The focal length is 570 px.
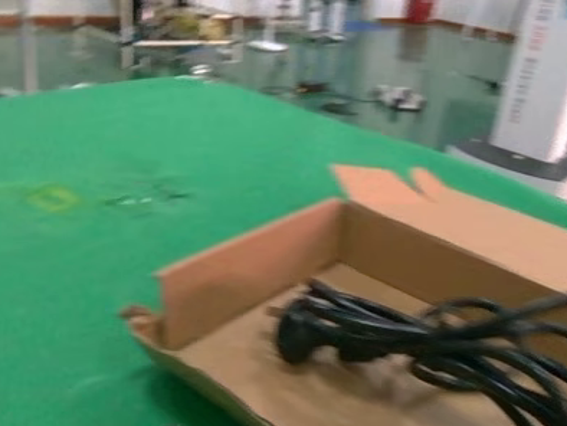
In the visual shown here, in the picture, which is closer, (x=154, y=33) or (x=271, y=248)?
(x=271, y=248)

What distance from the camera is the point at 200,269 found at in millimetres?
339

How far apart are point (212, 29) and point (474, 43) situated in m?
3.536

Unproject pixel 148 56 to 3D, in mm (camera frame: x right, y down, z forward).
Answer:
(-1038, -1218, 4494)

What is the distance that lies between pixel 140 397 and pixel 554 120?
7.640 feet

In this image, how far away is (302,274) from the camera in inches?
16.53

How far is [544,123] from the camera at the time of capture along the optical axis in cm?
227.1

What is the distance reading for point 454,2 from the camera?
6577mm

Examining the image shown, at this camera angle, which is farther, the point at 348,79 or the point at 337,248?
the point at 348,79

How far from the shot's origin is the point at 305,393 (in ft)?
1.043

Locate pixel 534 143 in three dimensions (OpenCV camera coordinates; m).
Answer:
(1.079, -0.300, 2.325)

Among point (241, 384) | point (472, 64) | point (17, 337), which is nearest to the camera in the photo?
point (241, 384)

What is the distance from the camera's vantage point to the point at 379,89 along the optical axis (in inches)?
172.51

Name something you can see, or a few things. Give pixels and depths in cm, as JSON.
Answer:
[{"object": "box", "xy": [235, 277], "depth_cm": 36.4}]

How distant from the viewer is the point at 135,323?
297 mm

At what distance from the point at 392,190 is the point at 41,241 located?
0.974ft

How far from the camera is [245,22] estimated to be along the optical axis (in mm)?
5610

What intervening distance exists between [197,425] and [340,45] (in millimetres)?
5929
